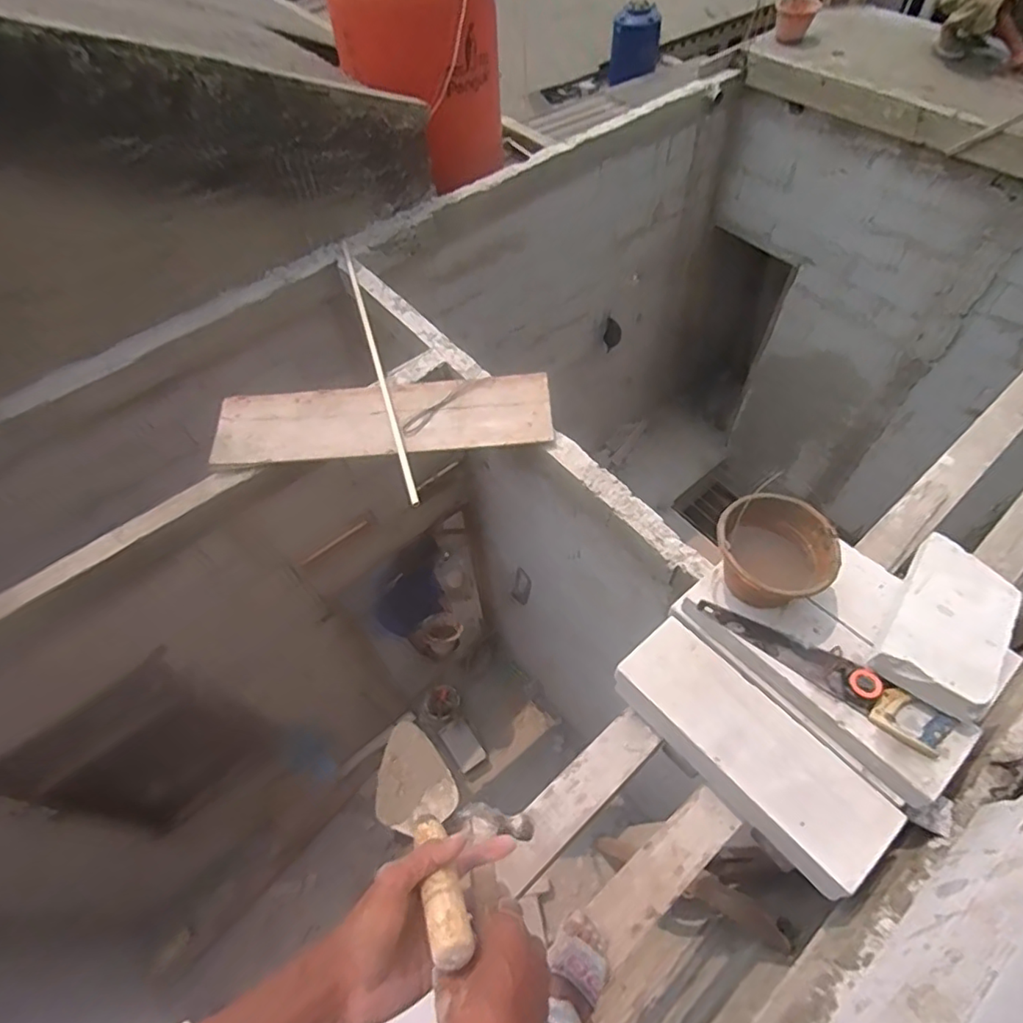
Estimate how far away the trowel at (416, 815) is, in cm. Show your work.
Endpoints: (410, 718), (436, 971)
True span ~ 24.6 cm
Span in pixels = sqrt((436 - 410)**2 + (971 - 718)**2) = 254 px
Focal length ~ 590 px
Distance = focal length * true span / span in pixels = 590 * 24.6 / 254 = 57.1 cm
